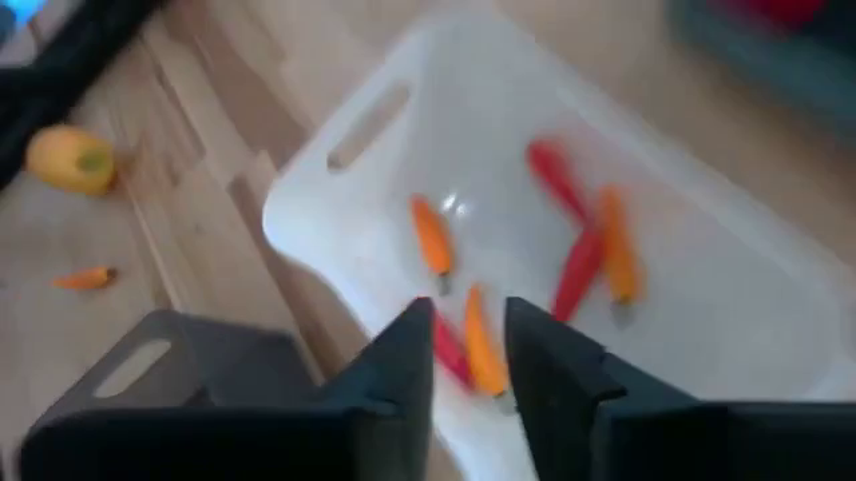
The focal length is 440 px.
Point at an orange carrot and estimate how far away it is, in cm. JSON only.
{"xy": [619, 258], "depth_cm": 20.5}
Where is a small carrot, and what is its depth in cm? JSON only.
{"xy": [94, 278], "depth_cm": 36.0}
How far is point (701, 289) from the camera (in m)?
0.200
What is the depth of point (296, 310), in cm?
28.6
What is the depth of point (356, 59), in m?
0.305
